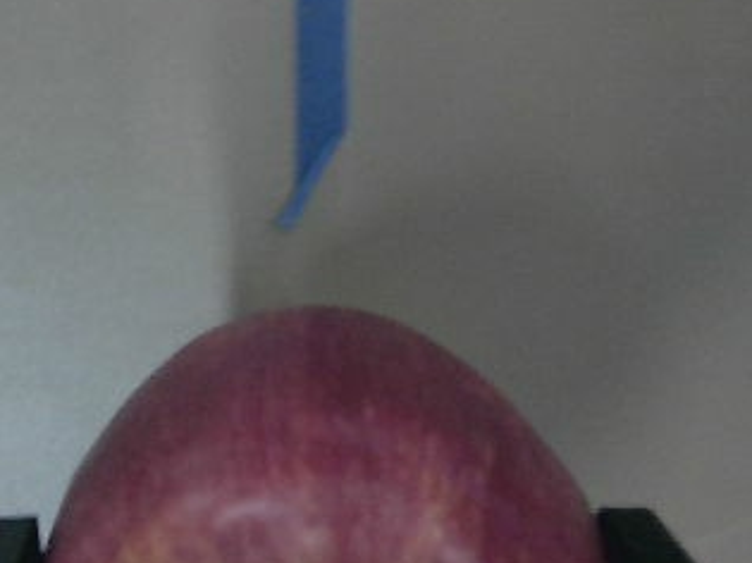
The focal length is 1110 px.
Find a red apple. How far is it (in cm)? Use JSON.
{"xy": [318, 530], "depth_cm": 13.0}
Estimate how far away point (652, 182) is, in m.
0.223
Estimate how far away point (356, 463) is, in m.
0.135
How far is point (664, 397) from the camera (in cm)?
22.4
